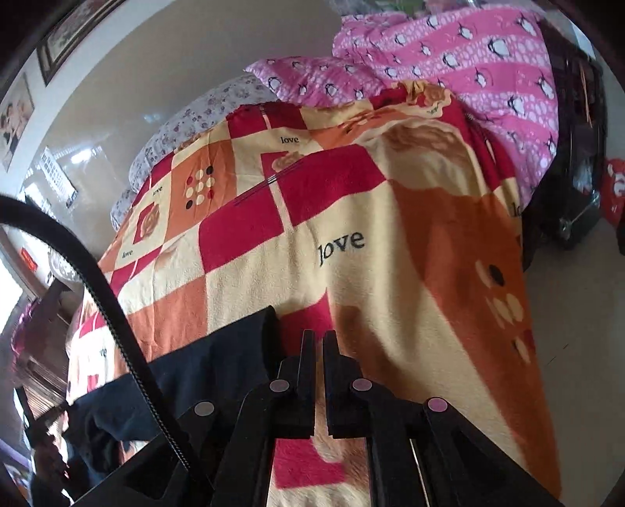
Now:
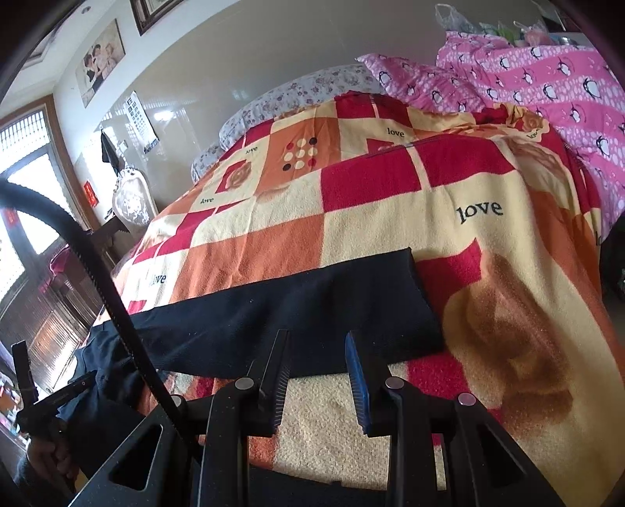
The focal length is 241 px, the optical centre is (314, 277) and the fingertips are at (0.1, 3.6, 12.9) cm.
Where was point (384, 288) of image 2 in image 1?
[248, 356]
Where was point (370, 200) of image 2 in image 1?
[240, 253]
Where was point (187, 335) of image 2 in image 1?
[130, 410]
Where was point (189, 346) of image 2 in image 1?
[133, 420]
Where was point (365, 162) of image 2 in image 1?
[233, 210]
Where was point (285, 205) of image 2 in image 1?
[175, 270]
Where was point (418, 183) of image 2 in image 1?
[281, 224]
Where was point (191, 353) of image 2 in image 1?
[137, 427]
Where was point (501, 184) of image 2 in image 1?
[368, 204]
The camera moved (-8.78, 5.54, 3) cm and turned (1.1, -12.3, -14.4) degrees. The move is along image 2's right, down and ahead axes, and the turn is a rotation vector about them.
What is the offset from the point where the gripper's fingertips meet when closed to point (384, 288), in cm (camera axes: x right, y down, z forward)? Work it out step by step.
In image 1: (248, 356)
Lens distortion: too large to triangulate
Depth ~ 18.1 cm
Right of the camera ~ 5.5 cm
Down from the camera ~ 0.9 cm
Offset = (right, down, depth) - fingertips = (5.5, 0.9, 18.1) - (0.1, 3.6, 12.9) = (5.4, -2.7, 5.2) cm
Between the fingers? no
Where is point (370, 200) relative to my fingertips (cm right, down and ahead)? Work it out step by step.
In image 1: (240, 253)
Lens distortion: too large to triangulate
Depth ~ 27.4 cm
Right of the camera ~ 6.8 cm
Down from the camera ~ -9.3 cm
Offset = (right, down, depth) - fingertips = (6.8, -9.3, 27.4) - (0.1, 3.6, 12.9) = (6.7, -12.9, 14.5) cm
Between the fingers? no
